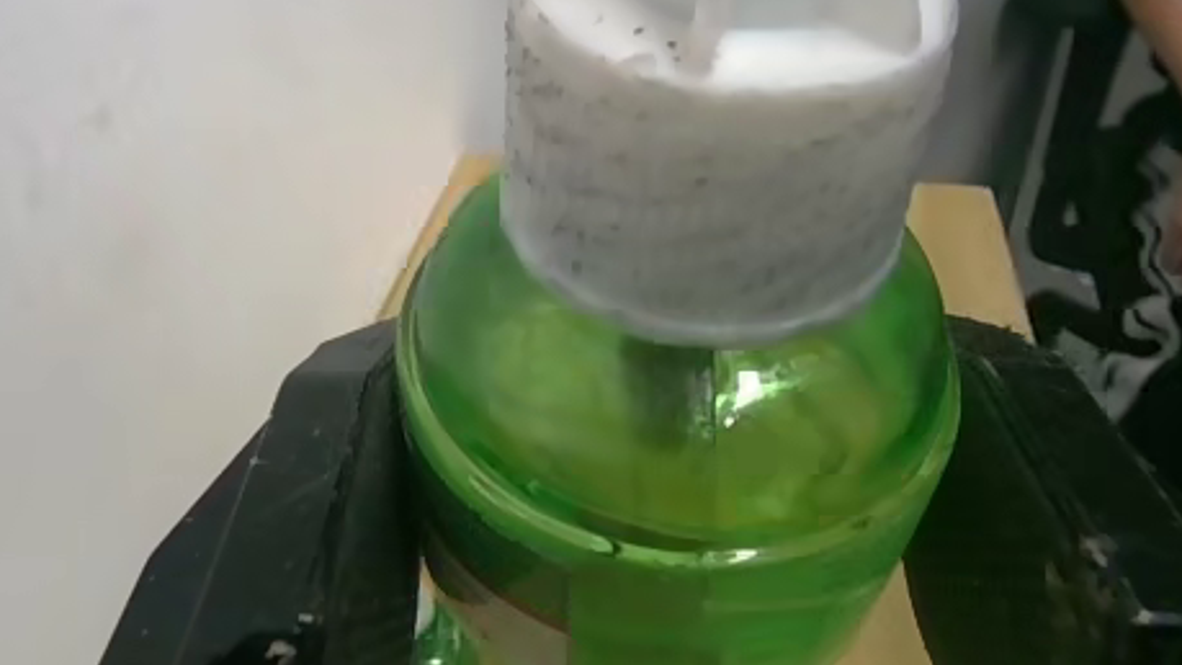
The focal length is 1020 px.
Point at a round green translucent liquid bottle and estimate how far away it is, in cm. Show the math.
Position in the image: (670, 527)
Edge pixels: (410, 431), (928, 501)
Apparent span = √((928 − 410)² + (501 − 431)²) = 523 px
Actual span ≈ 3.6 cm
Depth = focal length × actual span / apparent span = 1020 × 3.6 / 523 = 7.0 cm
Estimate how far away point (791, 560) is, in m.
0.066
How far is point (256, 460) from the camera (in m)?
0.070
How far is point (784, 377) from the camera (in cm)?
6.4
